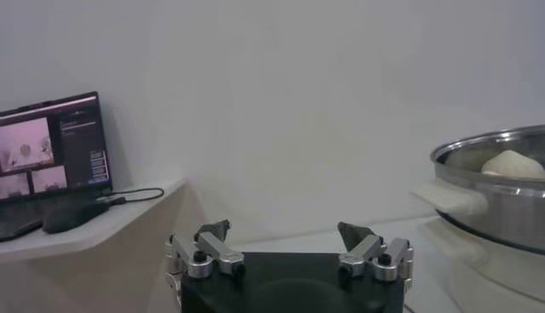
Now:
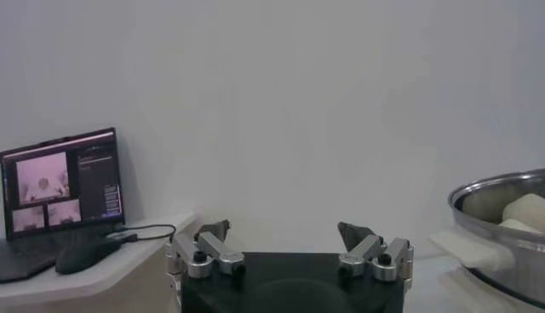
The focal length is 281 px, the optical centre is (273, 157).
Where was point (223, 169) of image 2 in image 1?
[211, 134]
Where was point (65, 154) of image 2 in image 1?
[47, 119]
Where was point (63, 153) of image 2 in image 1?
[44, 118]
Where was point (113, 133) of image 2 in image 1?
[96, 97]
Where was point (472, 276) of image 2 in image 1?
[448, 224]
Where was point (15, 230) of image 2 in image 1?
[0, 197]
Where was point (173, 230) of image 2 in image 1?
[161, 192]
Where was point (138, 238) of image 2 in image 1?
[126, 200]
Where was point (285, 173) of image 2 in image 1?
[273, 137]
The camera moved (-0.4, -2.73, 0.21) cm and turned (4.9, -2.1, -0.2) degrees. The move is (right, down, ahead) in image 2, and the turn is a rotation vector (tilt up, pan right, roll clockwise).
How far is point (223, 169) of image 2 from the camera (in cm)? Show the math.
Same point in image 1: (211, 134)
Lens distortion: small
With the camera's turn undone = (211, 134) rotated by (-4.9, 2.1, 0.2) degrees = (222, 158)
Shift in y = 158 - 169 = -11 px
Pixels from centre = 158 - 157 = 1 px
Depth = (focal length · move down - pixels from centre · move ahead) / shift = (281 · (-2.73) - 1 · 0.21) / (-11) = (-767.13 - 0.21) / (-11) = -767.34 / (-11) = 69.8 cm
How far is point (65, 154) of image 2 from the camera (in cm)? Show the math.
Same point in image 1: (47, 119)
Lens distortion: small
With the camera's turn undone = (47, 119) rotated by (-4.9, 2.1, 0.2) degrees = (65, 143)
Shift in y = 143 - 154 = -11 px
Pixels from centre = 143 - 157 = -14 px
Depth = (focal length · move down - pixels from centre · move ahead) / shift = (281 · (-2.73) - (-14) · 0.21) / (-11) = (-767.13 - (-2.94)) / (-11) = -764.19 / (-11) = 69.5 cm
